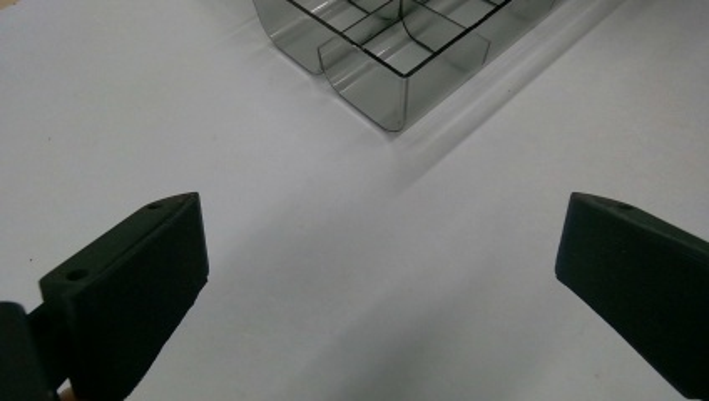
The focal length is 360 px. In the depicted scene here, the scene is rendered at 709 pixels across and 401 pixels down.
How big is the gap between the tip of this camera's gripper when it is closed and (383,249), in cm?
4.7

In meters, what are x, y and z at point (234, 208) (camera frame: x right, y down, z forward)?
(-0.058, 0.004, 0.175)

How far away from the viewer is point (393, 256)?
6.17 inches

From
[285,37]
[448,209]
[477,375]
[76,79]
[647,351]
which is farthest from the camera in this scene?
[76,79]

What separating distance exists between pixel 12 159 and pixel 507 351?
26.9cm

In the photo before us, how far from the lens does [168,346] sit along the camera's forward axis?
0.480ft

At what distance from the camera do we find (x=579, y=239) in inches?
3.21

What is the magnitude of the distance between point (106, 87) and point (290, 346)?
0.198 m

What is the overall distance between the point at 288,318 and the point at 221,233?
0.172ft

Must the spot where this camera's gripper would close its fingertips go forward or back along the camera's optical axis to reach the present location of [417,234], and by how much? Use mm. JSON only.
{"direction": "forward", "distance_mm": 47}

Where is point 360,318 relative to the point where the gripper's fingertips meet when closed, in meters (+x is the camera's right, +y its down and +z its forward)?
(-0.007, 0.040, 0.032)

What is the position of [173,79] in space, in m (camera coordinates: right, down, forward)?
(-0.112, -0.075, 0.222)

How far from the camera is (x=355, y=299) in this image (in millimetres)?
149

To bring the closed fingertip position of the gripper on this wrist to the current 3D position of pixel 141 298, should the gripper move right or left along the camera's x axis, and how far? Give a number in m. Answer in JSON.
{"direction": "left", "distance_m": 0.050}

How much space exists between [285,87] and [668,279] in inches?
7.57

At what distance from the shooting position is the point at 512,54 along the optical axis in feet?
0.683

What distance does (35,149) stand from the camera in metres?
0.203

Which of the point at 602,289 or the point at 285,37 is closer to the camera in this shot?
the point at 602,289

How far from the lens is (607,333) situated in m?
0.135

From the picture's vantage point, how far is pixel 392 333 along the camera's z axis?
0.465ft

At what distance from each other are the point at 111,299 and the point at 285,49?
19.1 cm

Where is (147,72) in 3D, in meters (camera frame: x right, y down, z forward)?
(-0.130, -0.081, 0.227)

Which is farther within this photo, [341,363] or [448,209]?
[448,209]

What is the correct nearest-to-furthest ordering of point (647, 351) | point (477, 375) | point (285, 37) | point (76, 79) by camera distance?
point (647, 351)
point (477, 375)
point (285, 37)
point (76, 79)

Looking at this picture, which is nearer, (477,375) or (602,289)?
(602,289)

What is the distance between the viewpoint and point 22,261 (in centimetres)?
17.0

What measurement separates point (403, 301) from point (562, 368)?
0.061 m
